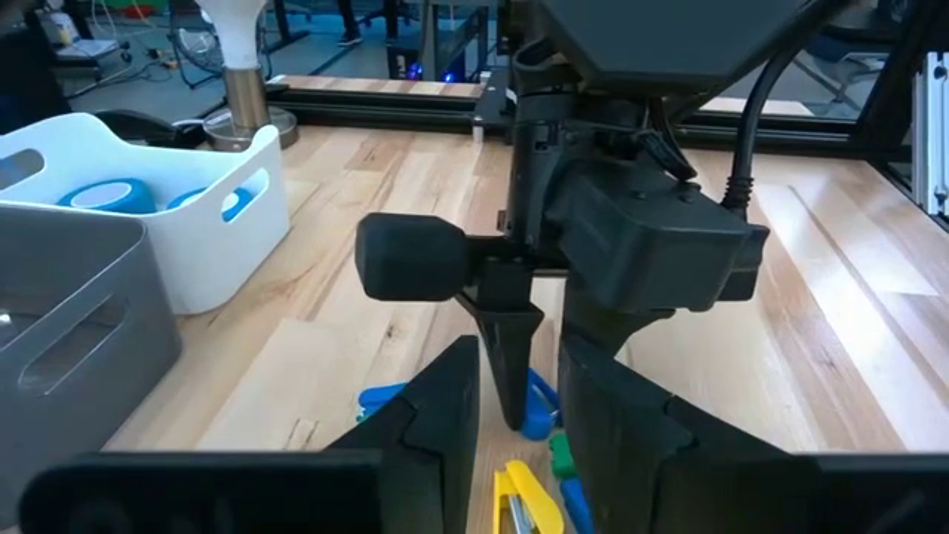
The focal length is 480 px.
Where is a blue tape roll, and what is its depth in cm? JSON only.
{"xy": [120, 195], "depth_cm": 37.9}
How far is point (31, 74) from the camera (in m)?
2.636
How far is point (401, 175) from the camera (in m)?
0.469
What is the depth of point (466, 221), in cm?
40.3
